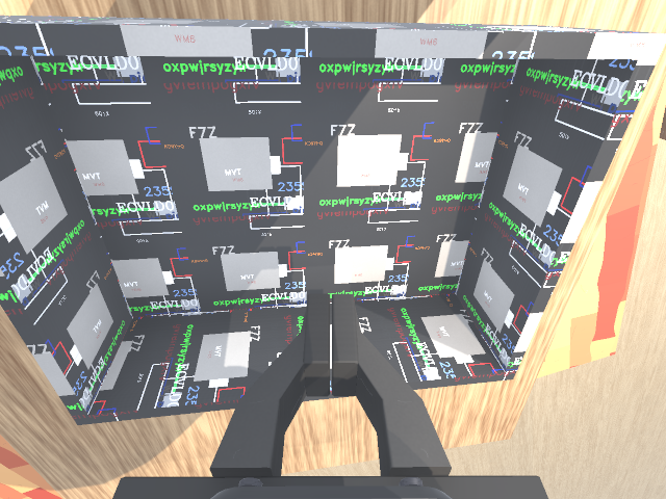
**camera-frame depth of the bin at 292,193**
7.5 inches.

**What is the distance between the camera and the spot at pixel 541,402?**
Around 63.5 inches.

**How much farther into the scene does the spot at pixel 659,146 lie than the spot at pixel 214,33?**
Around 34.6 inches, I think.

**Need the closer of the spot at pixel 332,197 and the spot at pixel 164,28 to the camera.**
The spot at pixel 164,28 is nearer the lens.

